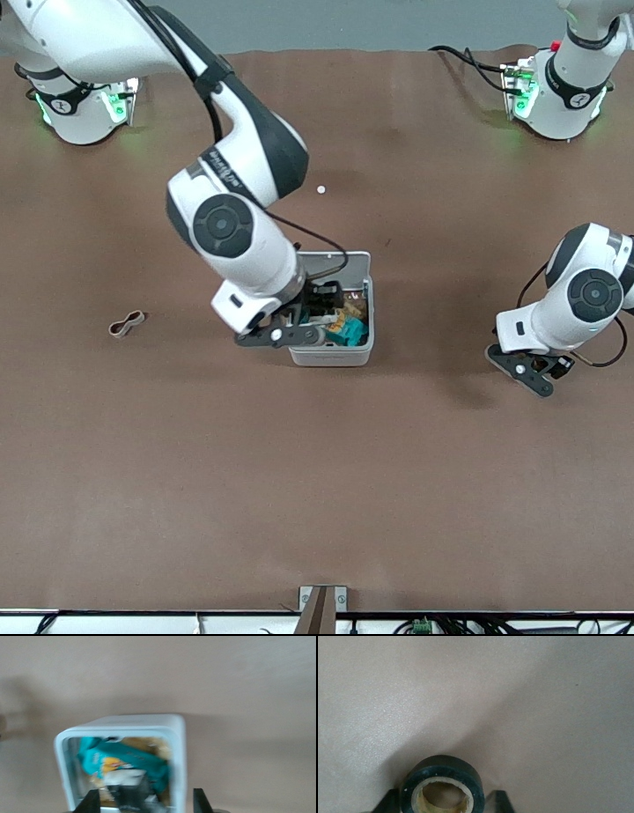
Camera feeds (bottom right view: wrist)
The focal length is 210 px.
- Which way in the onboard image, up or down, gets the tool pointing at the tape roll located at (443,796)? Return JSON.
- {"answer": "up"}
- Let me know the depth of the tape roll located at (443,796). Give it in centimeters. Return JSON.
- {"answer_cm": 14.8}
